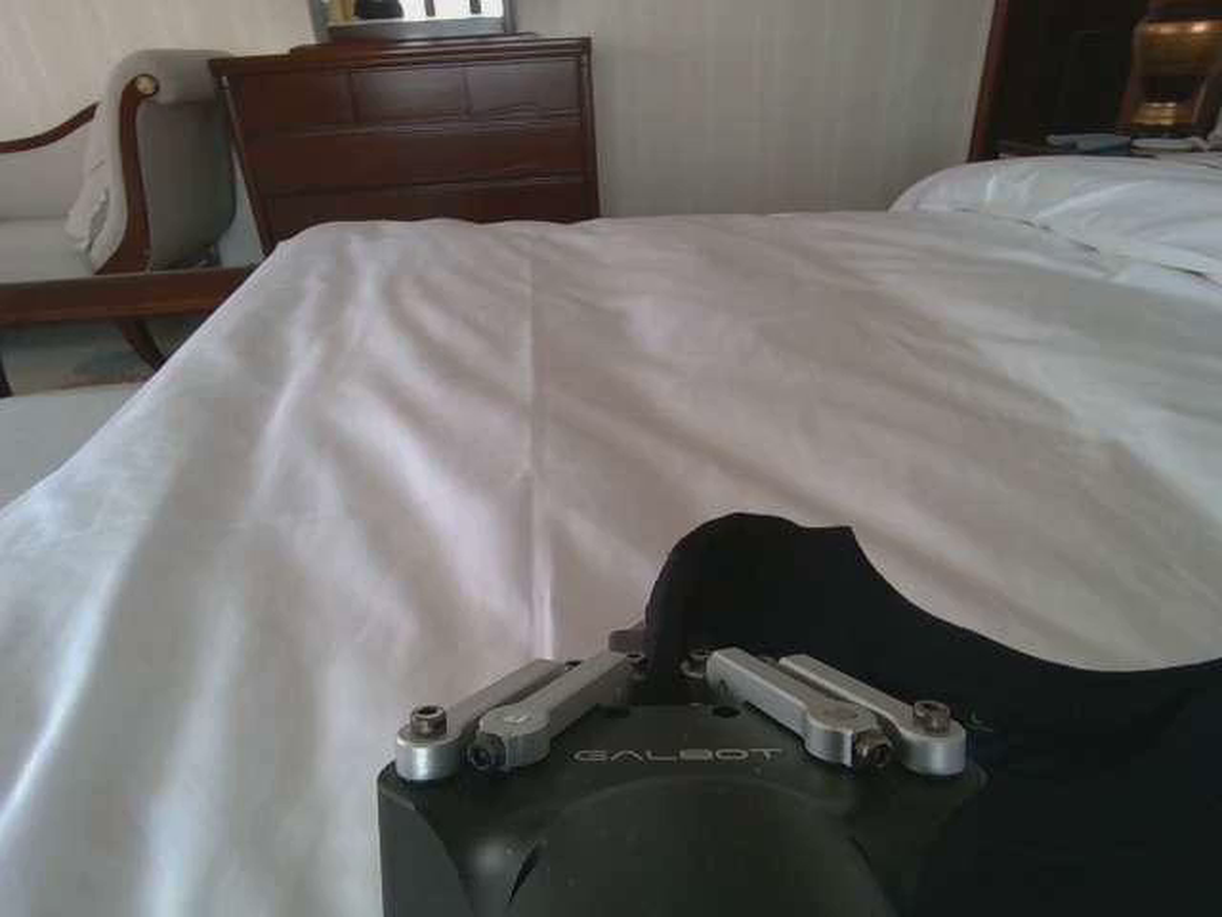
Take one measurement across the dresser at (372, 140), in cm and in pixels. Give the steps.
Real span ≈ 112.6 cm
Edge pixels: (237, 154), (592, 118)
Span in pixels = √((592 - 237)² + (154 - 118)²) = 357 px
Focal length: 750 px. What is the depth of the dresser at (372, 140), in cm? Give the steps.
Depth = focal length × real span / span in pixels = 750 × 112.6 / 357 = 236.6 cm
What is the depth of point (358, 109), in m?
2.326
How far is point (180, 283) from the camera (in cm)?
111.9
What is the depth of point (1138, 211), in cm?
87.8
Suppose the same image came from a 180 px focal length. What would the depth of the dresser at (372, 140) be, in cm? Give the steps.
Depth = focal length × real span / span in pixels = 180 × 112.6 / 357 = 56.8 cm
